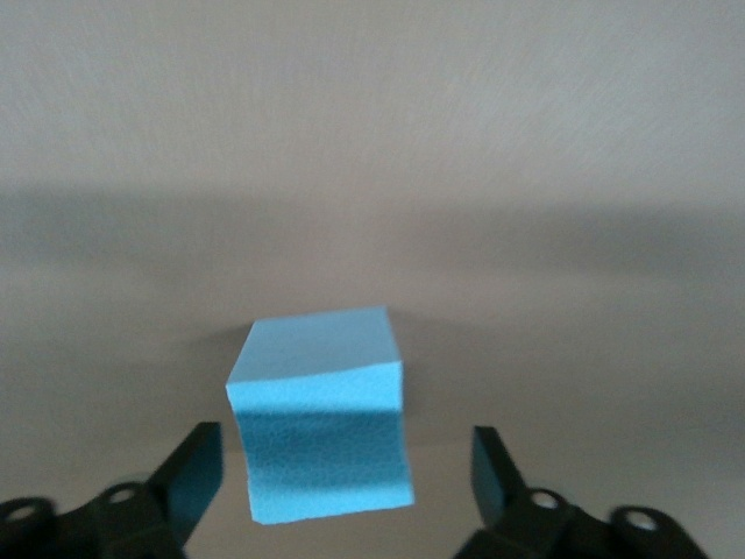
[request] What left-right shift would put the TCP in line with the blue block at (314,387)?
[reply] left 0.9 cm
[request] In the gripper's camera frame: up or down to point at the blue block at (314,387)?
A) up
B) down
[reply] A
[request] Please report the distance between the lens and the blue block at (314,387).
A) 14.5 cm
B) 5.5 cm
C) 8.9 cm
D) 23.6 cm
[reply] A
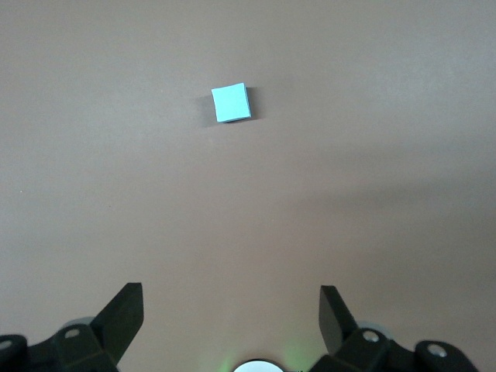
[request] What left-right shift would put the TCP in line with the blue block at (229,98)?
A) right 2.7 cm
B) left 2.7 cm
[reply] B
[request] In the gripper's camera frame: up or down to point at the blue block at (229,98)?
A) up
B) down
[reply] A
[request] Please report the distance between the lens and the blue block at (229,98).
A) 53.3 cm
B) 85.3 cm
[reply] A
